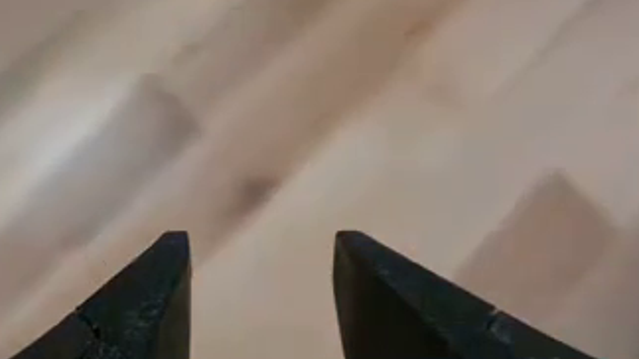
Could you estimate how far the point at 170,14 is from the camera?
0.314 m

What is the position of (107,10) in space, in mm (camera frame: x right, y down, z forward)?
(-106, -85, 305)

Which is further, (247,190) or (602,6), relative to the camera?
(602,6)

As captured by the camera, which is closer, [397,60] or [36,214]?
[36,214]

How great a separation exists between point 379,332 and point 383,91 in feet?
0.863

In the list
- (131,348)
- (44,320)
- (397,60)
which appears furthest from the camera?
(397,60)

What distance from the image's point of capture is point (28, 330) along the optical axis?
0.898 ft

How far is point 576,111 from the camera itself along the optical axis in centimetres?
37.4

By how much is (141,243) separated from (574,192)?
0.229m

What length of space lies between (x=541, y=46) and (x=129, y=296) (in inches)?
13.43

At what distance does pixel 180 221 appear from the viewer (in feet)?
0.989

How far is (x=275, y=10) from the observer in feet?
1.085

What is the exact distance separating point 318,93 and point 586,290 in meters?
0.172

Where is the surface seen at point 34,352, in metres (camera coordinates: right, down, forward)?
(-0.029, 0.018, 0.062)

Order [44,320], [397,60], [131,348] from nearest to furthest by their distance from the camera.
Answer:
[131,348] < [44,320] < [397,60]

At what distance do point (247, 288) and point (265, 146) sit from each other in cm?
7.0

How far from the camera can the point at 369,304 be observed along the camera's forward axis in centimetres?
9.1

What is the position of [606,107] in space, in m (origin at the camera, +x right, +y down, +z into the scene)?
(0.154, -0.040, 0.379)

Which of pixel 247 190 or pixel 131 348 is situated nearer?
pixel 131 348

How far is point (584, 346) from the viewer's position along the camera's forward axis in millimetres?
355

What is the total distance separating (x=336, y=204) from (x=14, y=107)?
0.539 ft

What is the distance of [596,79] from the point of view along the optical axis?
1.248 feet

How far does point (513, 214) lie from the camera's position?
1.160 ft
